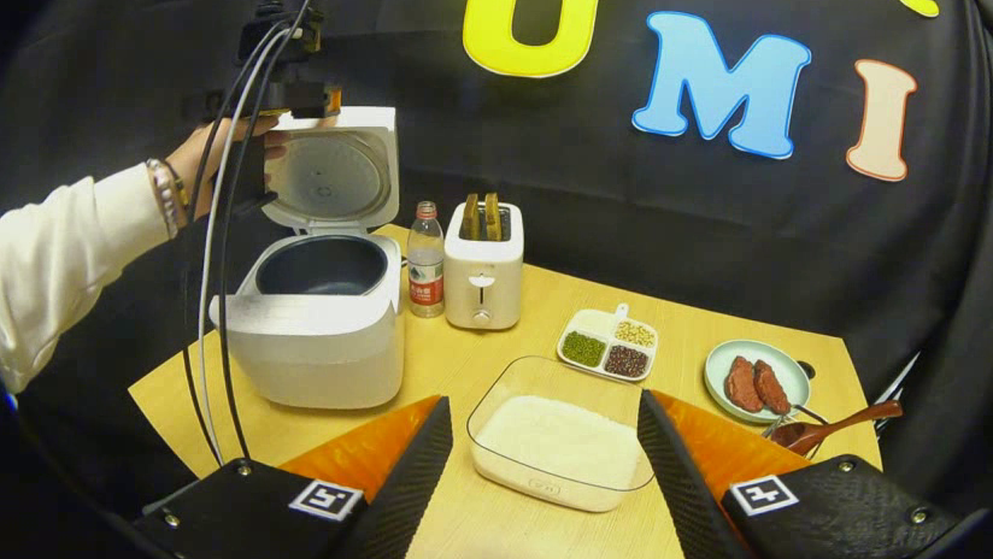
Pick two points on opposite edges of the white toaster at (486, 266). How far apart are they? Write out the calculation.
True size ~ 11.5 cm
Edges: (444, 266), (521, 266)
Size in the image = 521 - 444 = 77 px
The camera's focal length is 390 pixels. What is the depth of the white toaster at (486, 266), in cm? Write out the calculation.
Distance = focal length * true size / size in the image = 390 * 11.5 / 77 = 58.2 cm
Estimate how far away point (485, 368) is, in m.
0.547
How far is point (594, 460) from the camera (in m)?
0.392
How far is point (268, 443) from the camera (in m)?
0.333
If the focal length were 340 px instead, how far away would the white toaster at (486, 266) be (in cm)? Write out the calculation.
Distance = focal length * true size / size in the image = 340 * 11.5 / 77 = 50.8 cm
